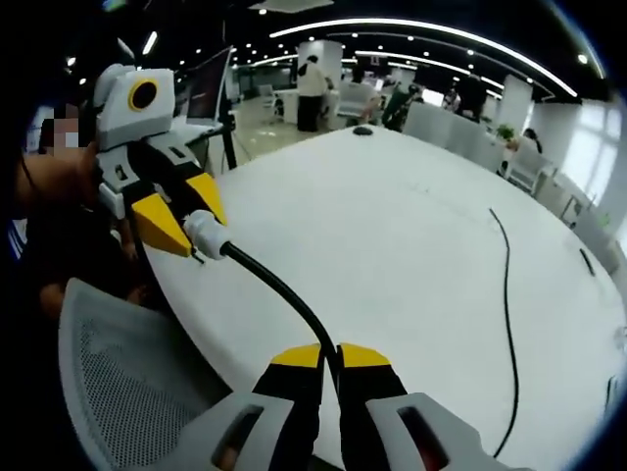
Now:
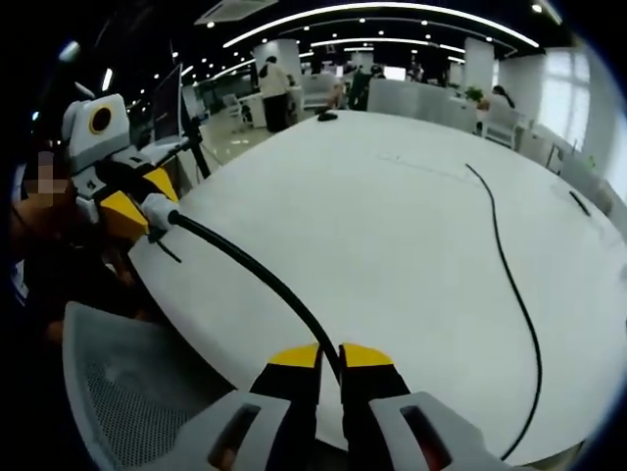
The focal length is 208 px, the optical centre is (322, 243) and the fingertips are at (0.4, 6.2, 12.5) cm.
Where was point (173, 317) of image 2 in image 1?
[182, 316]
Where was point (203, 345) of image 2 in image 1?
[206, 345]
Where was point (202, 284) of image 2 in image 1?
[217, 289]
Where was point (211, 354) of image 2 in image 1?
[212, 353]
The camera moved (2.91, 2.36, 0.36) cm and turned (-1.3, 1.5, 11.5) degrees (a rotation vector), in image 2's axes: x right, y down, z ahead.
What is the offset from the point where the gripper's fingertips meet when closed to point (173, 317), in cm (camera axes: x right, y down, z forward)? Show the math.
Same point in image 1: (182, 316)
Lens distortion: too large to triangulate
Depth by eye ≈ 23.9 cm
Right of the camera ≈ -22.4 cm
Down from the camera ≈ 11.2 cm
Offset = (right, down, depth) - fingertips = (-22.4, 11.2, 23.9) - (0.4, 6.2, 12.5) = (-22.8, 5.0, 11.4) cm
If I closed now, would that point be between the fingertips? no
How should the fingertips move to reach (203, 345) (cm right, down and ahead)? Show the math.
Same point in image 1: (206, 345)
Lens distortion: too large to triangulate
Depth by eye ≈ 21.1 cm
Right of the camera ≈ -15.3 cm
Down from the camera ≈ 13.2 cm
Offset = (right, down, depth) - fingertips = (-15.3, 13.2, 21.1) - (0.4, 6.2, 12.5) = (-15.7, 7.0, 8.6) cm
If I closed now, would that point be between the fingertips? no
